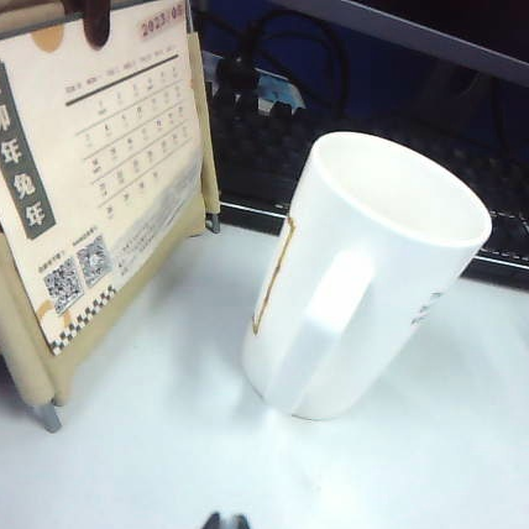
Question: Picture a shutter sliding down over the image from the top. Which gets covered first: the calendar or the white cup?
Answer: the calendar

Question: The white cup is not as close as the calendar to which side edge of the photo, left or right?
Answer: left

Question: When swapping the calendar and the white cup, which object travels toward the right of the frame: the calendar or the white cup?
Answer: the calendar

